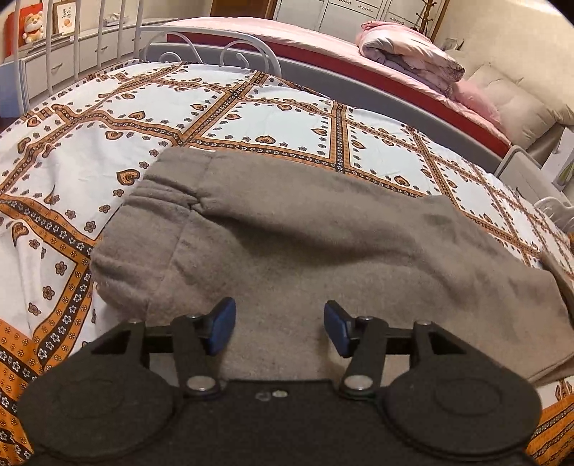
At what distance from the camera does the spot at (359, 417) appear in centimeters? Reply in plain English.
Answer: From the lens, the spot at (359, 417) is about 4.9 cm away.
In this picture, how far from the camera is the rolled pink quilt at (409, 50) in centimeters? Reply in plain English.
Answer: Along the camera's viewing axis, the rolled pink quilt at (409, 50) is 93.1 cm out.
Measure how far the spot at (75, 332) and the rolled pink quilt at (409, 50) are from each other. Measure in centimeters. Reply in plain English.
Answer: A straight line from the spot at (75, 332) to the rolled pink quilt at (409, 50) would be 149.3 cm long.
